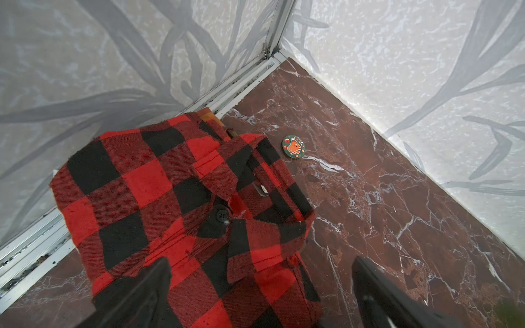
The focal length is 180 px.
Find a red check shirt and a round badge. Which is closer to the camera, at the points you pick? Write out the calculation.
Red check shirt: pixel (145, 188), depth ≈ 20.1 cm
Round badge: pixel (294, 148), depth ≈ 36.7 cm
Depths: 20.1 < 36.7
Answer: red check shirt
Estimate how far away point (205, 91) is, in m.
0.410
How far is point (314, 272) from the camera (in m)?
0.298
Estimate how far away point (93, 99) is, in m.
0.221
